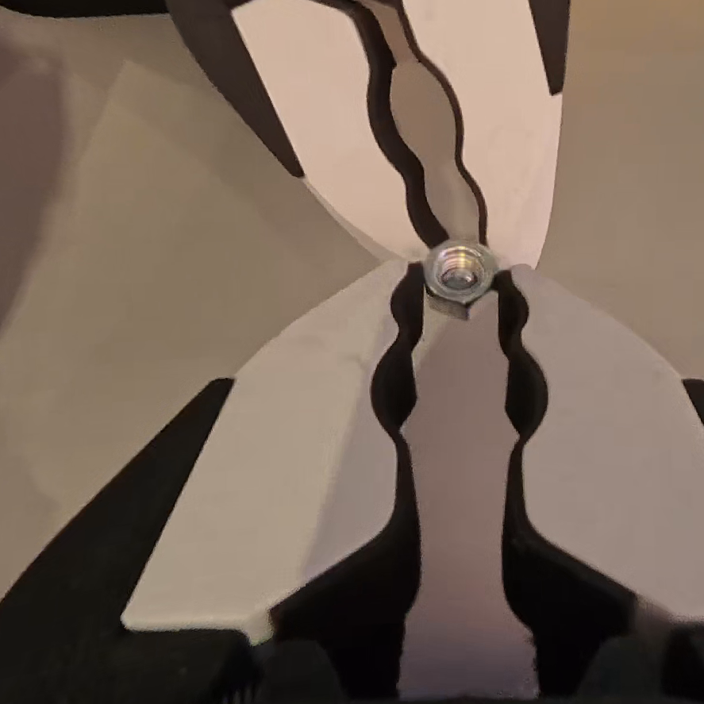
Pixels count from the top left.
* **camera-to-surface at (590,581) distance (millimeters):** 66
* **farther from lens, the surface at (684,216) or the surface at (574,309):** surface at (684,216)
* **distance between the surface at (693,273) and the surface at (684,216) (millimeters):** 32
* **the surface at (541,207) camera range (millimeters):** 150
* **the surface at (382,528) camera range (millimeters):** 75
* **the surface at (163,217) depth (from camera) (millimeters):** 351
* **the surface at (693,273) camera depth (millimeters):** 307
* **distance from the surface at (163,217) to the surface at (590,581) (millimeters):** 323
